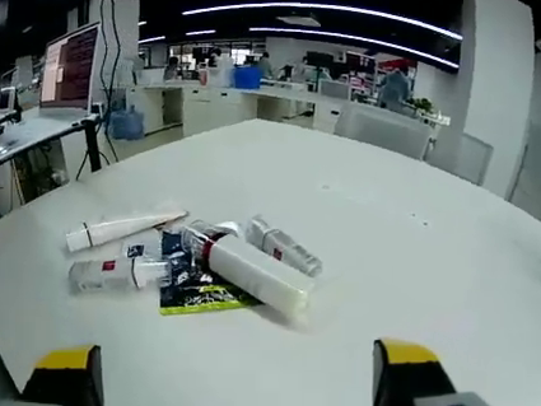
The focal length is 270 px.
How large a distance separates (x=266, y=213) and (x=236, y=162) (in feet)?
0.80

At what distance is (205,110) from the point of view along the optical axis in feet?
8.92

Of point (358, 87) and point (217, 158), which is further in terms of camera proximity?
point (358, 87)

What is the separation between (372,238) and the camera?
1.348ft

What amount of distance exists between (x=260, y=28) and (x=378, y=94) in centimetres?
299.5

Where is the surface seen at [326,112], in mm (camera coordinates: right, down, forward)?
(503, -795, 2228)

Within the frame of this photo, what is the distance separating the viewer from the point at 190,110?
110.76 inches

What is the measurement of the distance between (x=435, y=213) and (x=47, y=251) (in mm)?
749

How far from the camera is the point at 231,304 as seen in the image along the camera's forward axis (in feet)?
0.86

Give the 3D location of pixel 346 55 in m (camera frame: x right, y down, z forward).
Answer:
(1.440, -2.671, 4.178)

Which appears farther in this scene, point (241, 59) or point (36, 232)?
point (241, 59)

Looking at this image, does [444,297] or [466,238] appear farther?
[466,238]

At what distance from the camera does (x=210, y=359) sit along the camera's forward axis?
203 millimetres

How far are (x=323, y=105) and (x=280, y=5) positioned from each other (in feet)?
10.77

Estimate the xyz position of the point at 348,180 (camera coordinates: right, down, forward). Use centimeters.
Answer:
(18.6, -5.6, 61.9)

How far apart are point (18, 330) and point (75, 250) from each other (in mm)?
141

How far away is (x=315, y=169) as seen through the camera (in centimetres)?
65.6

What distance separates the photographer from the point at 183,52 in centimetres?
471.2

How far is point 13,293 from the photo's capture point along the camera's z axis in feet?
0.66

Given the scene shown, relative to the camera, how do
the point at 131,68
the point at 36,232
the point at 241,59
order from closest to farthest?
the point at 36,232 < the point at 131,68 < the point at 241,59

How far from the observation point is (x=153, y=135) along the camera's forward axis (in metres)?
3.32

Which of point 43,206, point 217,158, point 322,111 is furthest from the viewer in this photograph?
point 322,111

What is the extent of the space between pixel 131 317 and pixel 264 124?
38.74 inches
